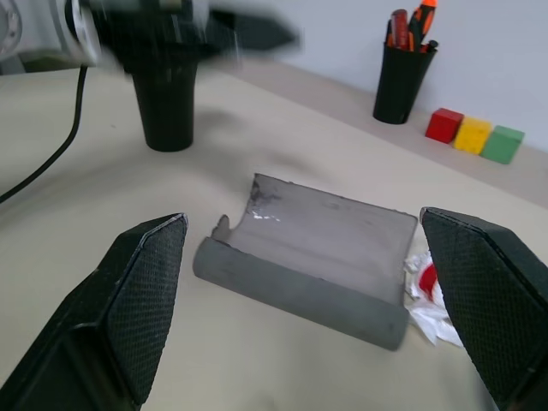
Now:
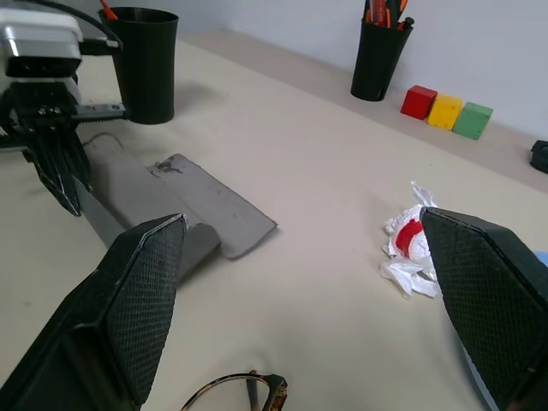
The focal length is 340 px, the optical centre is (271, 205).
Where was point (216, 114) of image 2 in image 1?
[235, 141]
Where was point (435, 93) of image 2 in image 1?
[461, 116]
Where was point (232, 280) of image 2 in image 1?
[245, 322]
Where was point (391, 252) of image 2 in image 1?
[414, 293]
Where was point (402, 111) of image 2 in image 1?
[426, 135]
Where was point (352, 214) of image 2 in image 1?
[372, 249]
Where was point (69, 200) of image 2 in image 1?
moved
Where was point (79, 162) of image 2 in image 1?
moved
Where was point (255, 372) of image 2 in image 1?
out of view
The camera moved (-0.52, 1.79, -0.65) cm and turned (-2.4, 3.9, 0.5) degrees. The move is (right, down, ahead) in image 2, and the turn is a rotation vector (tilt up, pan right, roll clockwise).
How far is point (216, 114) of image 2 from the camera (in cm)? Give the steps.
Same point in image 1: (235, 141)
Lens distortion: small
With the camera's turn undone = (235, 141) rotated by (2.4, -3.9, -0.5) degrees = (210, 126)
Parallax in y = 126 - 114 = 12 px
Pixels from centre = 126 - 205 = -79 px
Depth = (focal length × move down - pixels from centre × move ahead) / parallax = (340 × 1.79 - (-79) × (-0.65)) / 12 = (608.6 - 51.35) / 12 = 557.25 / 12 = 46.4 cm
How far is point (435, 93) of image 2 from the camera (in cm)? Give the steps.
Same point in image 1: (461, 116)
Lens distortion: small
With the camera's turn undone = (461, 116) rotated by (2.4, -3.9, -0.5) degrees = (433, 102)
Parallax in y = 102 - 93 = 9 px, too small to triangulate
Estimated depth ≈ 53.7 cm
